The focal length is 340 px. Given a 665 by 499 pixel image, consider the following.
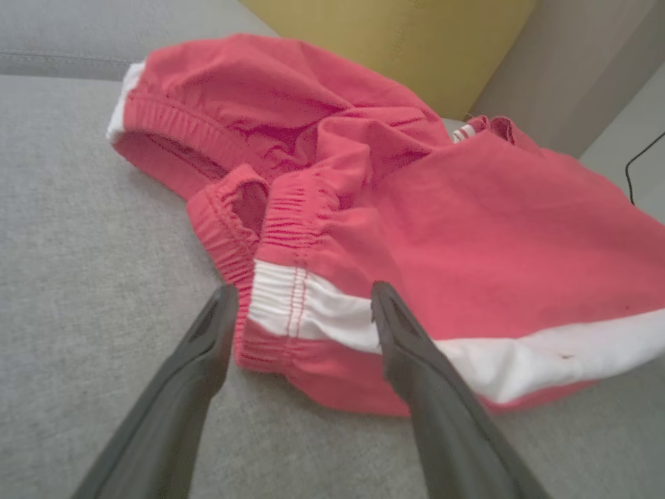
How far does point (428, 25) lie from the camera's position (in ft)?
1.749

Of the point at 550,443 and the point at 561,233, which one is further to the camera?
the point at 561,233

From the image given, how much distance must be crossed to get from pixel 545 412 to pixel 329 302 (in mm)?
140

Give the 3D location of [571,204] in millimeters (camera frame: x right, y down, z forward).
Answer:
(128, -24, 192)

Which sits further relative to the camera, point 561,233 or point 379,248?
point 561,233

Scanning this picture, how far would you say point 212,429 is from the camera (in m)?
0.107

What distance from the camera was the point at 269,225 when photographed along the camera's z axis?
0.120m

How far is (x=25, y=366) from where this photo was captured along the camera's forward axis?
0.316ft

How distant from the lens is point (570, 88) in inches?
25.01

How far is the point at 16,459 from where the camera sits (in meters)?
0.081

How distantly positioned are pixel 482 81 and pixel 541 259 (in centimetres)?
63.7

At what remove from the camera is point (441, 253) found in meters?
0.179

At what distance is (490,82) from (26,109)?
2.561 ft

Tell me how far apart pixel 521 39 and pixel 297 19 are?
430 millimetres

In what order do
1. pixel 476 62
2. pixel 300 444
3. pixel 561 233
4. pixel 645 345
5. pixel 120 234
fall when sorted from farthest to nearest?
1. pixel 476 62
2. pixel 561 233
3. pixel 645 345
4. pixel 120 234
5. pixel 300 444

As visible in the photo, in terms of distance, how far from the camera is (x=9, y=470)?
79 millimetres

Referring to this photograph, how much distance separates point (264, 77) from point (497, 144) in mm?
130

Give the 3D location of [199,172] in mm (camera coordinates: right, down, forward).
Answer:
(-67, -39, 167)

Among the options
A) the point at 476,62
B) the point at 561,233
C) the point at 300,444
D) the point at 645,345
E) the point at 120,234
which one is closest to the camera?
the point at 300,444

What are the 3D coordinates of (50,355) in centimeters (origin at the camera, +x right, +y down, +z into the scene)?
(-9.3, 3.5, 10.1)

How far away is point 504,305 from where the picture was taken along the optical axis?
6.48 inches

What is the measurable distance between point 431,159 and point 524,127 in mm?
633
